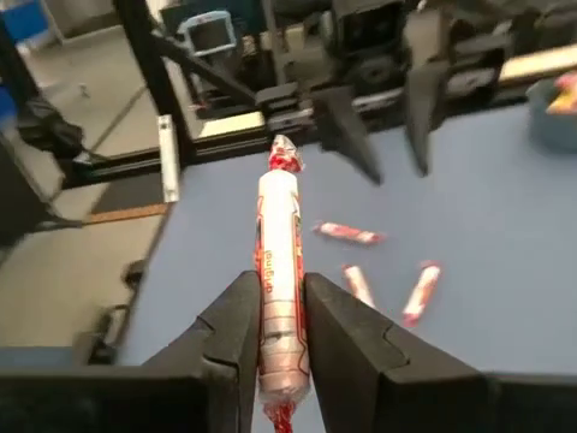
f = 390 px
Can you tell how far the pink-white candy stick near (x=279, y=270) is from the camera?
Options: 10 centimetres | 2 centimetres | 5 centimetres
10 centimetres
